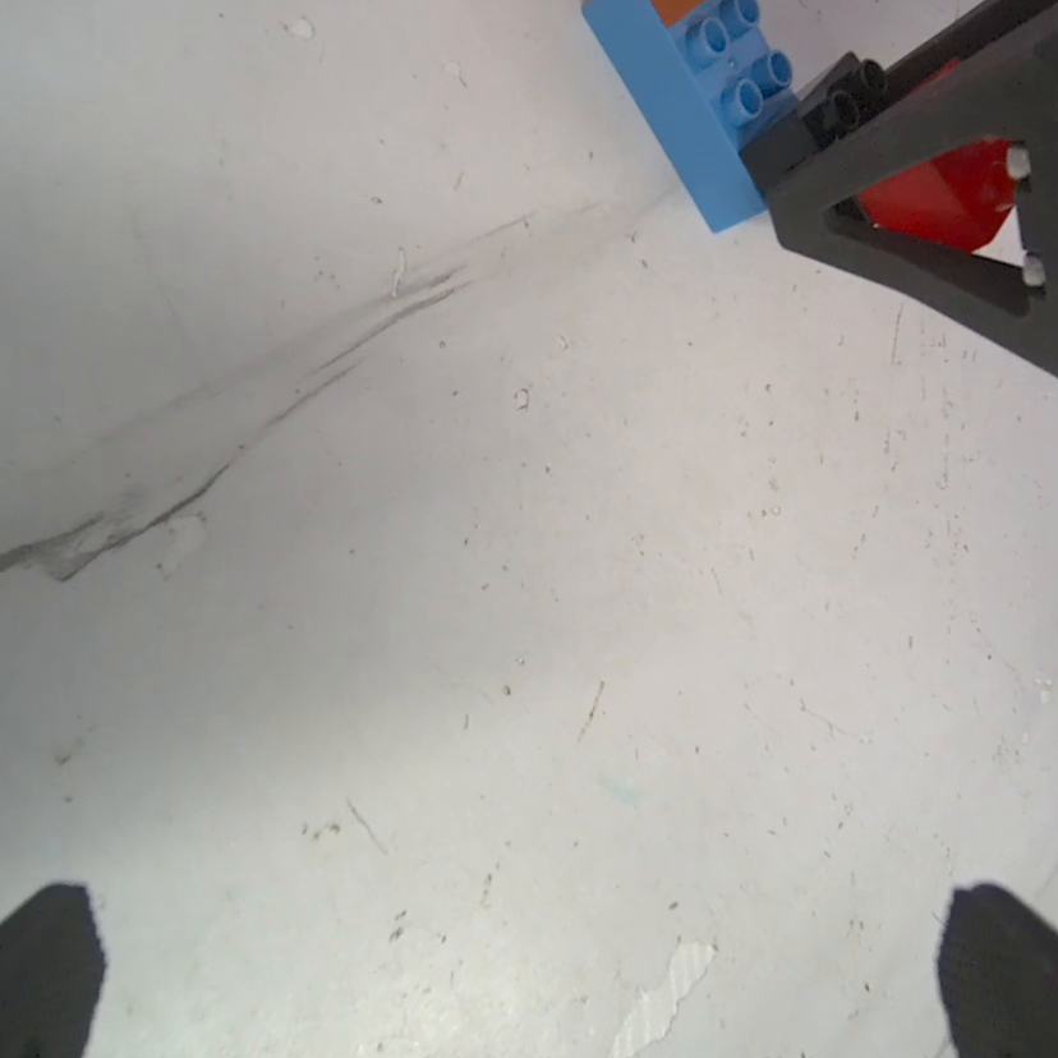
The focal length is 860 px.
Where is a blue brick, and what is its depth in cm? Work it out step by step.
Pixel: (700, 72)
Edge pixels: (647, 120), (769, 48)
Size in the image = √((769 - 647)² + (120 - 48)²) = 142 px
True size ≈ 3.5 cm
Distance from the camera = focal length × true size / size in the image = 860 × 3.5 / 142 = 21.2 cm
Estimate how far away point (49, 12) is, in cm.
14.9
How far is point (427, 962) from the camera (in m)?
0.166
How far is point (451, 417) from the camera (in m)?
0.182
